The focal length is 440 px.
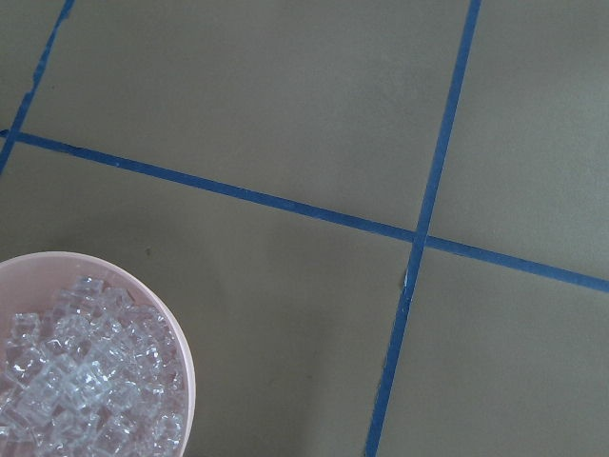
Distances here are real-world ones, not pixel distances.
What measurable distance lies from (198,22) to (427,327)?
1.208ft

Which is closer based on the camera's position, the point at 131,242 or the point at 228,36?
the point at 131,242

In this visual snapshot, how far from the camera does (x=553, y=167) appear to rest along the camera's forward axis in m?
0.398

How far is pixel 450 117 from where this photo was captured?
411mm

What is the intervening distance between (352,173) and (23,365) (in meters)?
0.314

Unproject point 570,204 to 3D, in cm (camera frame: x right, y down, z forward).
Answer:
(23.5, -2.0, 39.0)

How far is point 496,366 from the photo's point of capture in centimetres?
36.8

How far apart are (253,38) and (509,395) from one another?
40.1cm

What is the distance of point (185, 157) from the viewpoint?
416mm

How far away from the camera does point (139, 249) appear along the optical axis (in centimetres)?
40.1

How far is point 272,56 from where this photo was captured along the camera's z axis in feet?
1.417

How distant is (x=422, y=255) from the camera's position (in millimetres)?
388

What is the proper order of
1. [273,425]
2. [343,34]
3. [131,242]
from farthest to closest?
[343,34]
[131,242]
[273,425]

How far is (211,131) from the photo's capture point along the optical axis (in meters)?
0.420

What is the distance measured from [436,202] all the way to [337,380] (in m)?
0.179

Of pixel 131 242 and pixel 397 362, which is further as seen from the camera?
pixel 131 242

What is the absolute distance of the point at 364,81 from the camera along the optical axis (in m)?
0.422

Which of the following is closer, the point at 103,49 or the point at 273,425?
the point at 273,425

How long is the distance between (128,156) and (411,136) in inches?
10.53

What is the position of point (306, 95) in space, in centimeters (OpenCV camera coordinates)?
(0.1, -12.6, 42.2)

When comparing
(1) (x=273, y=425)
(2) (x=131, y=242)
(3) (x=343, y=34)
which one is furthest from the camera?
(3) (x=343, y=34)

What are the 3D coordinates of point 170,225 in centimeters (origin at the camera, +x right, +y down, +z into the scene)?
(-12.4, -0.2, 40.4)

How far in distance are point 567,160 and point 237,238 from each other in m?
0.308
